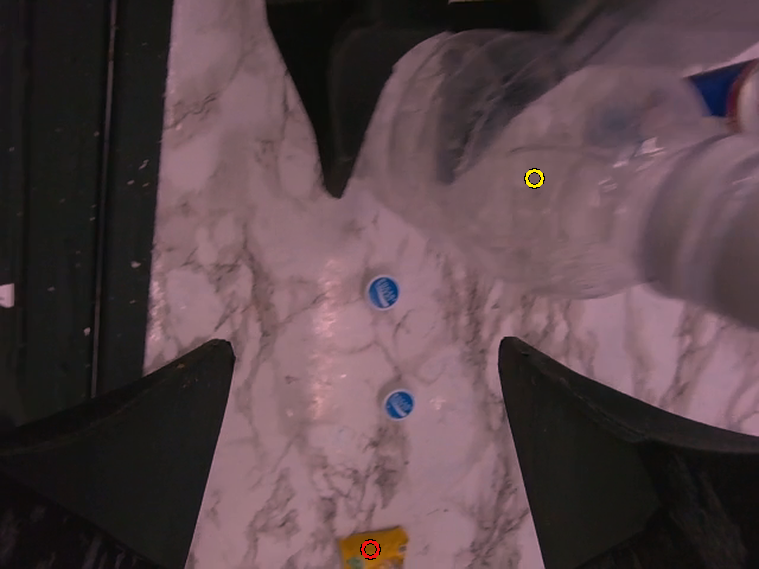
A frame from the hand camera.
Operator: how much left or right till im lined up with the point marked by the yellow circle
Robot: 3.8 centimeters to the right.
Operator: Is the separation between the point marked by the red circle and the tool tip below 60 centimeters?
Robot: Yes.
